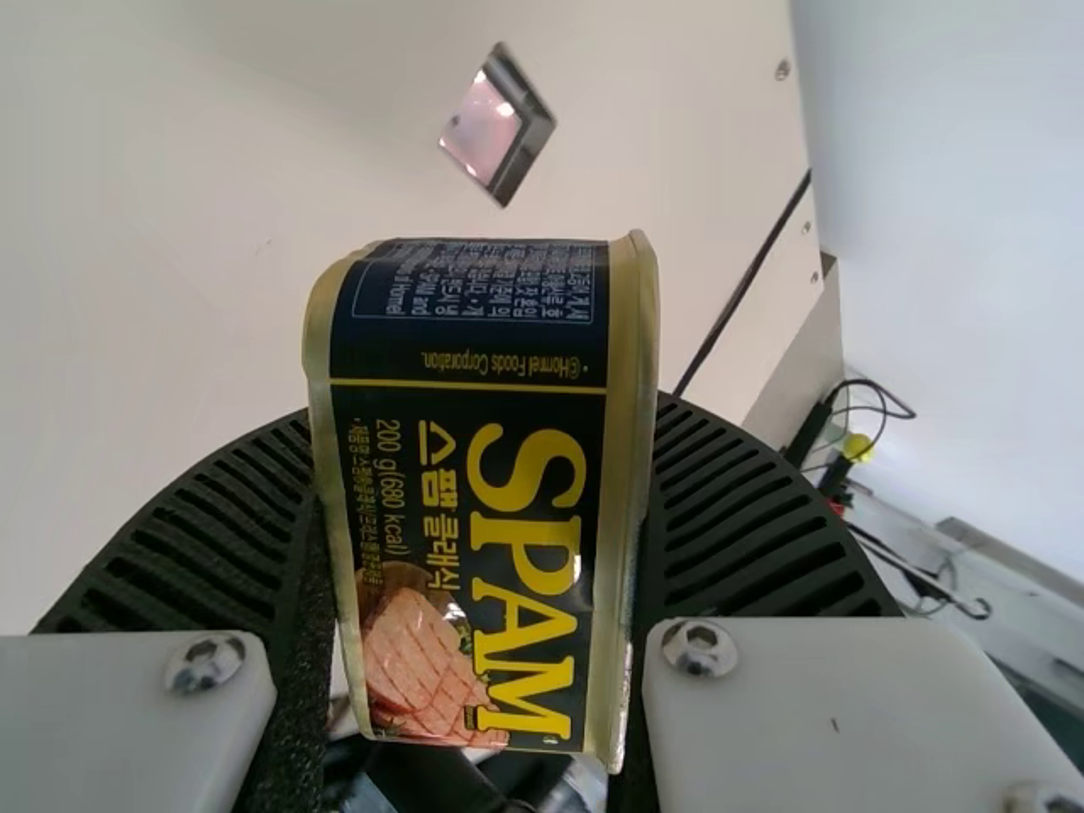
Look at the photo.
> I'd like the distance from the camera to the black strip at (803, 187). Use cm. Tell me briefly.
Measured from the camera, the black strip at (803, 187) is 62.2 cm away.
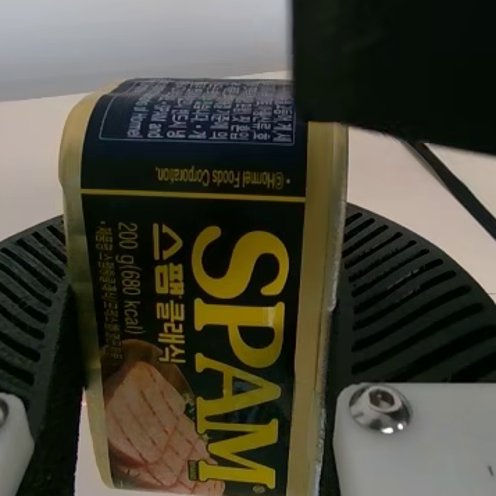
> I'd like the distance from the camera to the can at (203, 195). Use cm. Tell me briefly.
Measured from the camera, the can at (203, 195) is 8.8 cm away.
